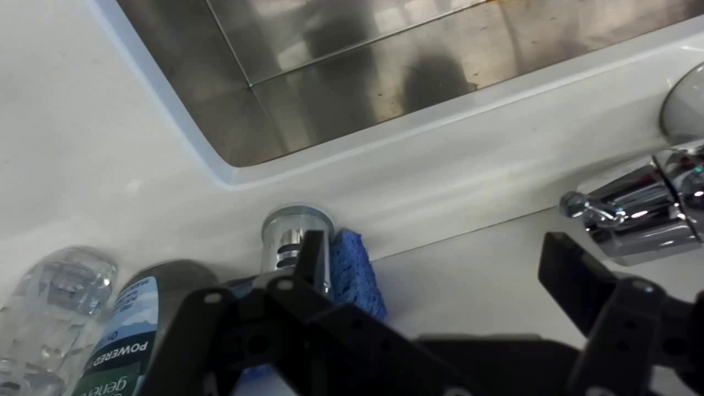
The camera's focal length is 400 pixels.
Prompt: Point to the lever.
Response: (597, 211)

